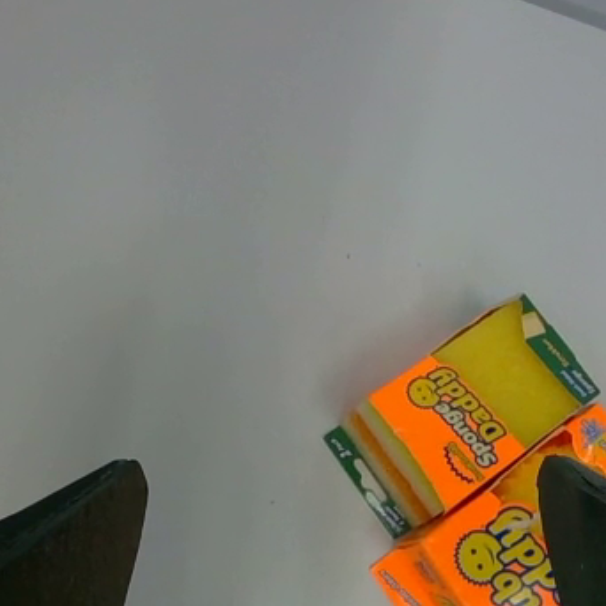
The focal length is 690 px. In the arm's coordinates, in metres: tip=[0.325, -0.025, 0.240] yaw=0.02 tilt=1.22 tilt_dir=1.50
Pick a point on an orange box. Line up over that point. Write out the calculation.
Orange box: at (470, 580)
Going straight down, the gripper lands at: (235, 563)
Offset right in the image ≈ 0.110 m
Offset up in the image ≈ -0.008 m
Image right, in the arm's axes = (cos(yaw), sin(yaw)) = (cos(0.02), sin(0.02)) = (1.000, 0.020)
Image up, in the arm's axes = (-sin(yaw), cos(yaw)) = (-0.020, 1.000)
Move = offset right * image right + offset up * image up = 0.110 * (1.000, 0.020) + (-0.008) * (-0.020, 1.000) = (0.110, -0.006) m
Target = tip + move = (0.325, -0.025) + (0.110, -0.006) = (0.435, -0.031) m
Length of the move = sqrt(0.110^2 + (-0.006)^2) = 0.110 m
Lined up to begin with (within 0.02 m)? 0.110 >= 0.02, so no
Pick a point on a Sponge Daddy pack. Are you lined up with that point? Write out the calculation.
Sponge Daddy pack: at (445, 426)
Going straight down, the gripper lands at: (235, 563)
Offset right in the image ≈ 0.096 m
Offset up in the image ≈ 0.065 m
Image right, in the arm's axes = (cos(yaw), sin(yaw)) = (cos(0.02), sin(0.02)) = (1.000, 0.020)
Image up, in the arm's axes = (-sin(yaw), cos(yaw)) = (-0.020, 1.000)
Move = offset right * image right + offset up * image up = 0.096 * (1.000, 0.020) + 0.065 * (-0.020, 1.000) = (0.095, 0.067) m
Target = tip + move = (0.325, -0.025) + (0.095, 0.067) = (0.420, 0.042) m
Length of the move = sqrt(0.095^2 + 0.067^2) = 0.116 m
Lined up (within 0.02 m)? 0.116 >= 0.02, so no
